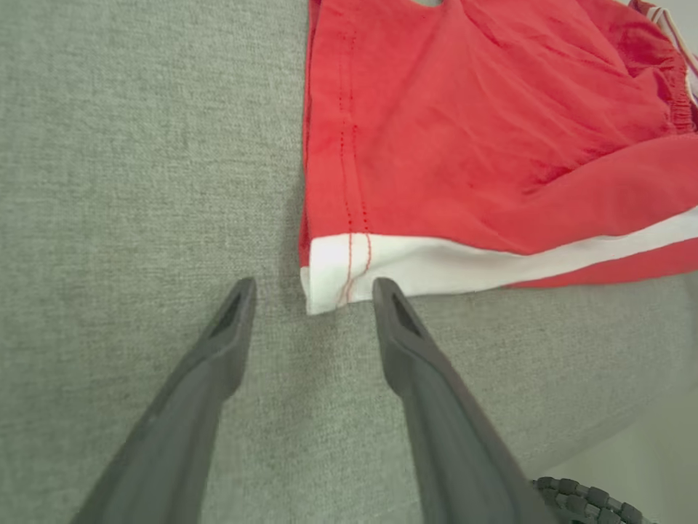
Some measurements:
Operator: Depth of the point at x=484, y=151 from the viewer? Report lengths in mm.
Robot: 160mm.
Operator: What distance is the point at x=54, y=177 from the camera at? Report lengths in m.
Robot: 0.084m.
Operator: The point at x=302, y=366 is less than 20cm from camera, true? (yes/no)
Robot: Yes.
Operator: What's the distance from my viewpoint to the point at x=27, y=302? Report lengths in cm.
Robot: 7.7cm.
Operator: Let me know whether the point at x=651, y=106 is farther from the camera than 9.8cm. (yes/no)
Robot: Yes.
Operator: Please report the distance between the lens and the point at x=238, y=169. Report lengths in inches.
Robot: 4.3in.
